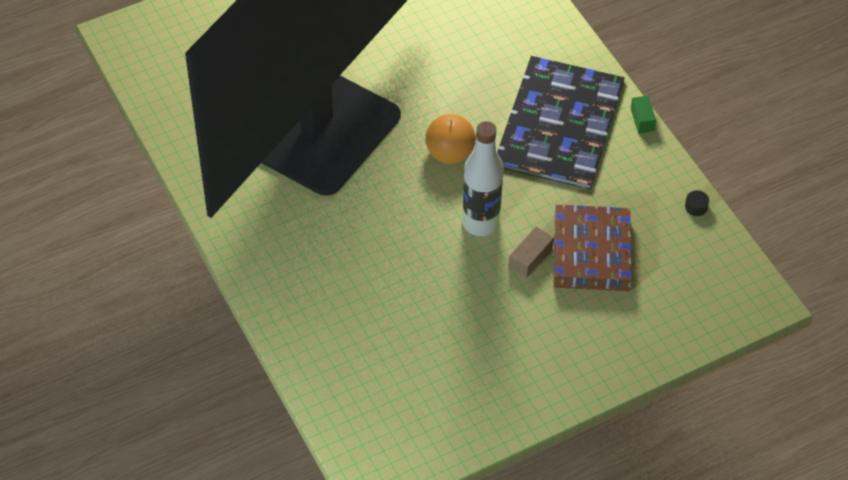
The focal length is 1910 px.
Question: Could you estimate how far the monitor seen at column 286, row 93 is from the camera?
Answer: 9.5 ft

Question: How distant is the block seen at column 643, row 114 from the monitor seen at column 286, row 93?
Answer: 2.0 ft

Question: The block seen at column 643, row 114 — depth?
Answer: 10.2 ft

Question: How far is the box seen at column 531, row 252 from me, looking through this camera?
Answer: 9.7 ft

